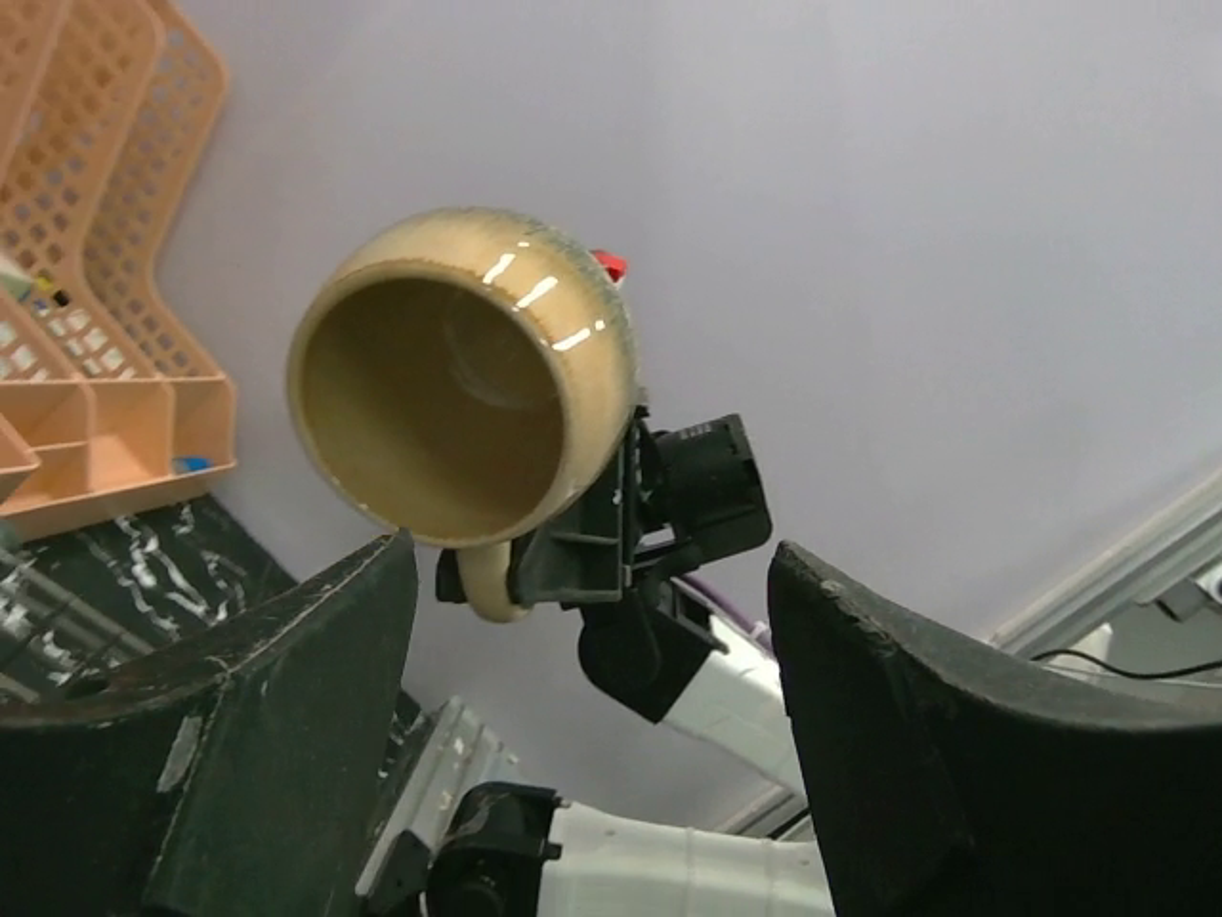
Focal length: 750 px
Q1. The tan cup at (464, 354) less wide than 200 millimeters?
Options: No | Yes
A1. Yes

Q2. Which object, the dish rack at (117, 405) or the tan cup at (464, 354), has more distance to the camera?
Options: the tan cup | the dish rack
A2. the dish rack

